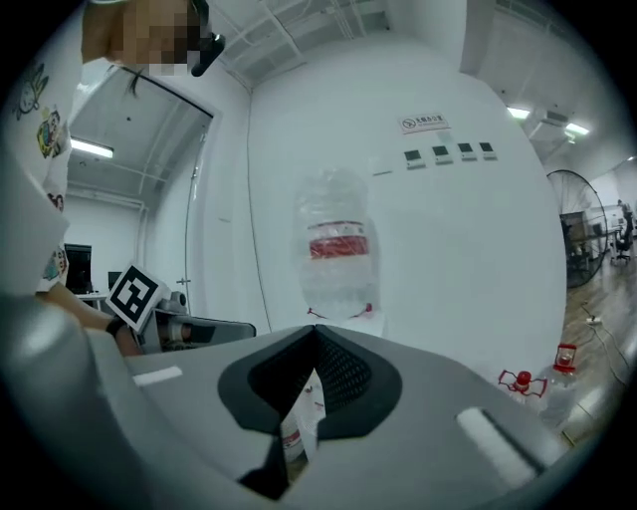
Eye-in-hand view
Q1. Estimate the camera's range to the spot at (233, 313). Use mm.
A1. 885

Q2. What is the distance between the camera and the top bottle at (336, 249)? Use mm.
A2. 410

Q3. I'd like the distance from the camera to the spot at (390, 325). Use mm.
A3. 556

Q4. Give an estimate of the distance between the spot at (390, 325) and the top bottle at (336, 249). Use mm.
A4. 427

